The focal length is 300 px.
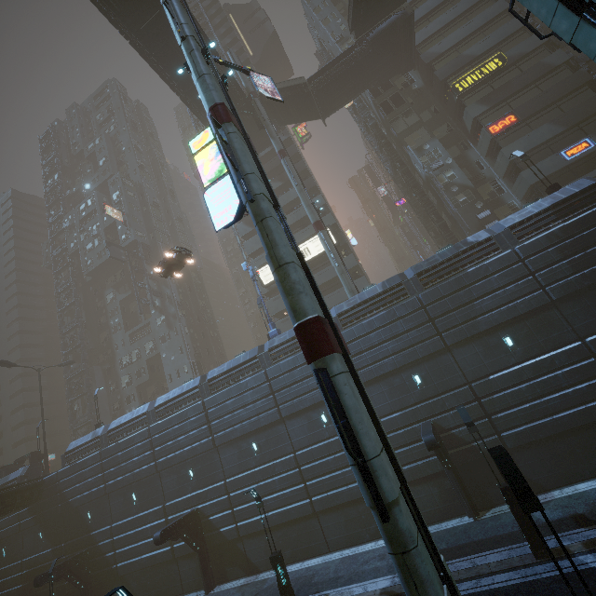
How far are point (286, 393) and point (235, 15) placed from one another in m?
70.0

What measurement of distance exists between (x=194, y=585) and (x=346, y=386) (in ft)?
80.4

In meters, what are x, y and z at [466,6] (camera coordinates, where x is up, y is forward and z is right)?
(31.59, 32.25, 18.19)

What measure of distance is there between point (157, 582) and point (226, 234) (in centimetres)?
6657

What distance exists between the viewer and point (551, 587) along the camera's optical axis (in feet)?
32.6

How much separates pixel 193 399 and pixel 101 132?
6257cm

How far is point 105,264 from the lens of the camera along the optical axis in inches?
1975

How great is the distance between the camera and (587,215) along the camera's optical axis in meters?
16.7

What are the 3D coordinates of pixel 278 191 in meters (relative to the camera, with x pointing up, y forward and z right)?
(14.40, 40.25, -2.58)

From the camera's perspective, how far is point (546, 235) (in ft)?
56.5

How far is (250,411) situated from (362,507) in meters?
9.50

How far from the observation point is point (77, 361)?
5125cm

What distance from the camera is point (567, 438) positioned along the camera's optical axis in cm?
1532

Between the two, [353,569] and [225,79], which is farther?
[353,569]

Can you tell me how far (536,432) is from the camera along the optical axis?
15.7 m

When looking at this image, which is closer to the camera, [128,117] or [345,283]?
[345,283]

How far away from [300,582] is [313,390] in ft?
33.8

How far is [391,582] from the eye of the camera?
13453 millimetres

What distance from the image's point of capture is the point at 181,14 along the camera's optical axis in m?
13.2

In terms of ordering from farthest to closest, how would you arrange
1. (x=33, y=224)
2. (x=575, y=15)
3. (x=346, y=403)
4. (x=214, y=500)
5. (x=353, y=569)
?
(x=33, y=224), (x=214, y=500), (x=353, y=569), (x=575, y=15), (x=346, y=403)

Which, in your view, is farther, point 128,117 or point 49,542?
point 128,117

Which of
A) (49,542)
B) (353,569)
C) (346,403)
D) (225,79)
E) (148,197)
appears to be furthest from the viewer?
(148,197)

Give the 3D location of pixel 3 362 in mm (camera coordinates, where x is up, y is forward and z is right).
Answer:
(-7425, 34188, -33814)
